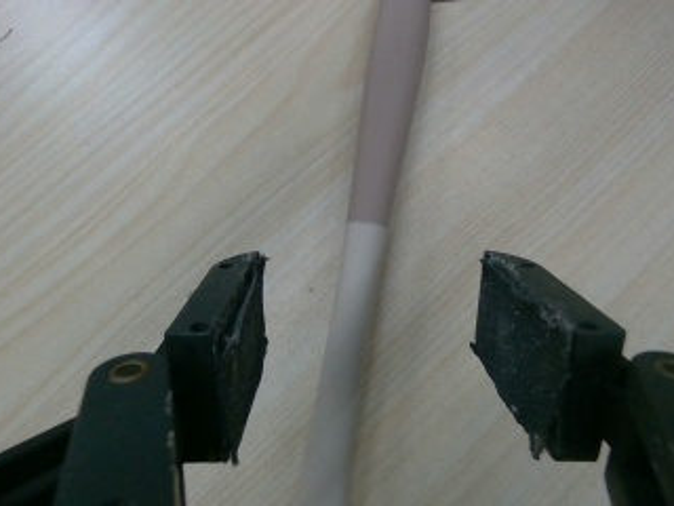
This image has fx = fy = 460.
### I want to know how far the surface at (x=89, y=49) is from the camera.
[1] 47.0 cm [2] 21.7 cm
2

### I want to know how far the handle near (x=363, y=262) is from the camera.
[1] 3.8 cm [2] 7.8 cm [3] 33.8 cm [4] 16.3 cm
4

### I want to know how far the surface at (x=584, y=119) is from the camera.
[1] 26.8 cm [2] 18.0 cm [3] 12.1 cm
2

### I want to know how far the surface at (x=268, y=249) is from the camera.
[1] 17.7 cm [2] 4.5 cm [3] 8.9 cm [4] 35.3 cm
1

### I want to know how far the surface at (x=620, y=313) is from the camera.
[1] 32.8 cm [2] 142.0 cm [3] 68.2 cm [4] 15.7 cm
4

### I want to know how far the surface at (x=656, y=302) is from the camera.
[1] 15.7 cm [2] 28.9 cm
1

### What's the distance to the surface at (x=156, y=279) from the camera position?
[1] 9.7 cm [2] 32.8 cm [3] 17.8 cm
3

